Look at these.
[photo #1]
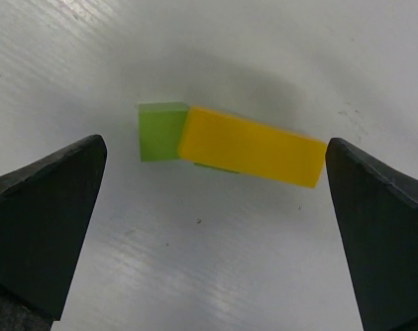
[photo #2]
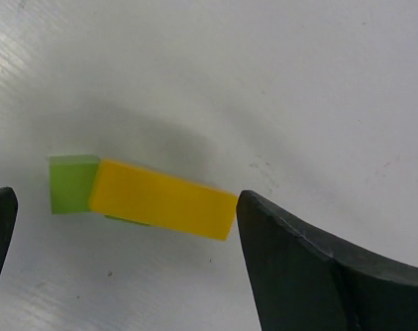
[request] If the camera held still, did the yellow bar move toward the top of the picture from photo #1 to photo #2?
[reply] no
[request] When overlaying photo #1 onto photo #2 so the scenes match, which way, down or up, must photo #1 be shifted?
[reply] down
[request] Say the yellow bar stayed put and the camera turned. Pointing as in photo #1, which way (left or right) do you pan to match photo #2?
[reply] right
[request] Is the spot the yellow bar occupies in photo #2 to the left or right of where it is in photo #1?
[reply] left
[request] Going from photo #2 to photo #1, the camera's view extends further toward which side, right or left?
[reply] left
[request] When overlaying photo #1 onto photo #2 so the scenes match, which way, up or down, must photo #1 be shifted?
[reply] down
